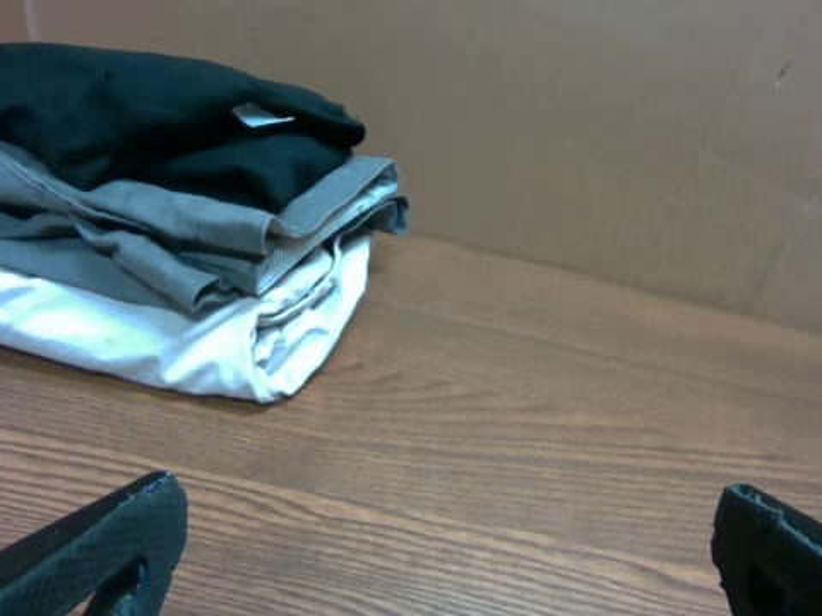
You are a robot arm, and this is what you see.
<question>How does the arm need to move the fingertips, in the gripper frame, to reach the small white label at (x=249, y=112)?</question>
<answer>The TCP reaches the small white label at (x=249, y=112) after a tool-frame translation of 0.134 m left, 0.029 m up and 0.310 m forward.</answer>
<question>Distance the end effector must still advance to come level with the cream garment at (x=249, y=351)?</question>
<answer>In the gripper's forward direction, the gap from the tips to the cream garment at (x=249, y=351) measures 0.209 m.</answer>
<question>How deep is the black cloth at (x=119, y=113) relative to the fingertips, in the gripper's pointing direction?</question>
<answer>The forward offset of the black cloth at (x=119, y=113) from the gripper's fingertips along the tool axis is 0.250 m.</answer>
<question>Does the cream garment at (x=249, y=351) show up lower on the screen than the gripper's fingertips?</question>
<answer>No.</answer>
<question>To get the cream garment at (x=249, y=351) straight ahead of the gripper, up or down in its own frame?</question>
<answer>For pointing at the cream garment at (x=249, y=351), the required vertical shift in the tool frame is down.</answer>
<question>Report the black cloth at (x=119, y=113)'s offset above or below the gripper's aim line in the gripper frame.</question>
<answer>According to the wrist camera, the black cloth at (x=119, y=113) sits relative to the claw's center line at 0.035 m up.</answer>
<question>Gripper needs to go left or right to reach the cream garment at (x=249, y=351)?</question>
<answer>Relative to the gripper, the cream garment at (x=249, y=351) is on the left.</answer>
